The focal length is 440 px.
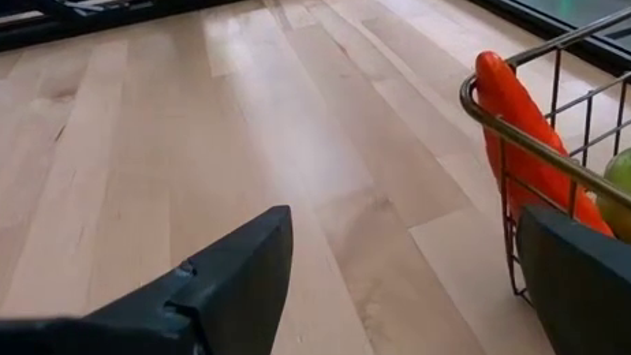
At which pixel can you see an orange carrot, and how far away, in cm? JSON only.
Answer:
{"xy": [511, 104], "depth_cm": 14.6}

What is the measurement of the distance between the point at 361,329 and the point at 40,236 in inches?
9.19

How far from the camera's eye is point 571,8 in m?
2.768

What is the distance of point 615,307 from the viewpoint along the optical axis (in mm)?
69

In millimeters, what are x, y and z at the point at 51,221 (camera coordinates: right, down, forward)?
(-184, 30, 331)

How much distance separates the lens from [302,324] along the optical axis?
23.0 centimetres

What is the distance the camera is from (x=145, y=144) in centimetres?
39.3

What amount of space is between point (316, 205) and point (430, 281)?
0.094 meters

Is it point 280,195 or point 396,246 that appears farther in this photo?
point 280,195

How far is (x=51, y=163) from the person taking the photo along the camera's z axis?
39.4cm

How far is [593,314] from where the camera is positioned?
74 millimetres

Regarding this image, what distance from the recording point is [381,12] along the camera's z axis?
21.88 inches

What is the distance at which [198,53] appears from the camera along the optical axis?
0.536 m

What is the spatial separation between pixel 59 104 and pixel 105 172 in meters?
0.169

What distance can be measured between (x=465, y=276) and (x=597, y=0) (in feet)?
11.292

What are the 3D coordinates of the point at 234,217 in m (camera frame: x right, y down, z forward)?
(-0.053, 0.026, 0.300)

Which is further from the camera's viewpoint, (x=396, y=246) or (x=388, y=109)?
(x=388, y=109)

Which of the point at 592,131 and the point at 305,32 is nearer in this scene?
the point at 592,131
